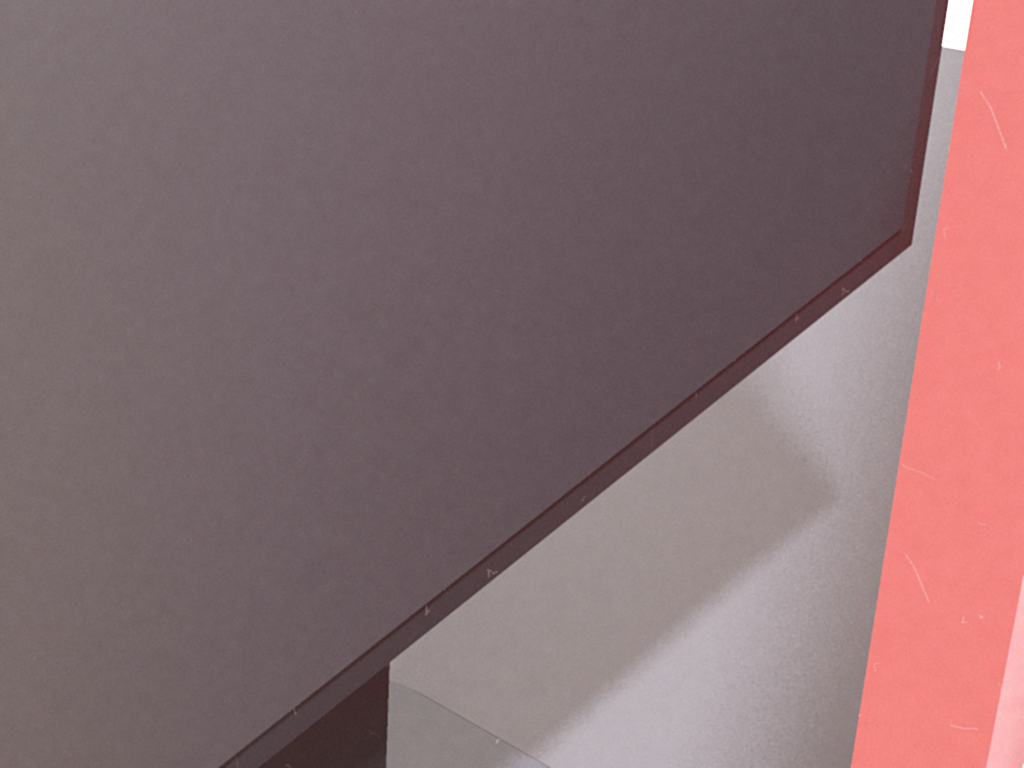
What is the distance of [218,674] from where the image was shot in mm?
706

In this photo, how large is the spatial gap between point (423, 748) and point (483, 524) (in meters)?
0.15

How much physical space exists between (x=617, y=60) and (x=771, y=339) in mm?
160

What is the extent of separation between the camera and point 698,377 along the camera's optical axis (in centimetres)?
84.8

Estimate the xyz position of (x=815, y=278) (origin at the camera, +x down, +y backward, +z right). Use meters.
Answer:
(-0.030, -0.885, 0.087)

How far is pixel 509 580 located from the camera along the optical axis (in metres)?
0.99

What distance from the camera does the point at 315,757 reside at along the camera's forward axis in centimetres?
78.1

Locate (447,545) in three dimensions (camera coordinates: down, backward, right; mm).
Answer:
(40, -770, -16)

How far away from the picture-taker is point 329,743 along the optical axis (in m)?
0.78

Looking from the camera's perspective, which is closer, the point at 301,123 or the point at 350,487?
the point at 301,123

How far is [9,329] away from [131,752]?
135 mm

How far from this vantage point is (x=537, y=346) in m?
0.77

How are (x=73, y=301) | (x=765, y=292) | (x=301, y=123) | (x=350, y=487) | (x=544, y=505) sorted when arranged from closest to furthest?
(x=73, y=301)
(x=301, y=123)
(x=350, y=487)
(x=544, y=505)
(x=765, y=292)

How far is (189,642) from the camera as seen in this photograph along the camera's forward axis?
0.69 m

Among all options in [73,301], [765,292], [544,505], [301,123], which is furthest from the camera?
[765,292]

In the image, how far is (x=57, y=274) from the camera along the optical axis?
0.60m

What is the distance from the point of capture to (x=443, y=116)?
687 millimetres

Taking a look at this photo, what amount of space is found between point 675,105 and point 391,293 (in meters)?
0.11

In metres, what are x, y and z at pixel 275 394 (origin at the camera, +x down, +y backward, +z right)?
(0.002, -0.677, -0.052)

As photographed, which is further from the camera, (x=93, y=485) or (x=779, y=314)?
(x=779, y=314)

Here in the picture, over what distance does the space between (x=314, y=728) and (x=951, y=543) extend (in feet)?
1.16

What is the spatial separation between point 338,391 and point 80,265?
10.9 cm

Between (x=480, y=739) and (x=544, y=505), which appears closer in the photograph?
(x=544, y=505)
